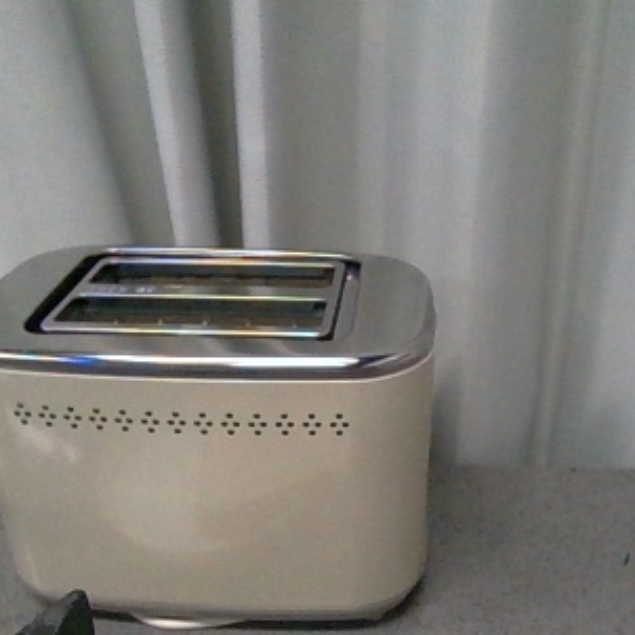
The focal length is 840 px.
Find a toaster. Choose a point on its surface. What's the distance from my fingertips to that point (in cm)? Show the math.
Where the fingertips would meet: at (417, 614), depth ~ 10.0 cm
Toaster: at (205, 417), depth ~ 41.0 cm
Forward = object depth - fingertip depth = 41.0 - 10.0 = 31.0 cm
Right of the fingertips ~ -8.0 cm
Down from the fingertips ~ -2.7 cm
Distance = sqrt(forward**2 + right**2 + down**2) = sqrt(31.0**2 + (-8.0)**2 + (-2.7)**2) = 32.1 cm
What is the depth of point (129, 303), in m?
0.453
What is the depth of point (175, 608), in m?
0.481
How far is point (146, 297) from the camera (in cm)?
45.9
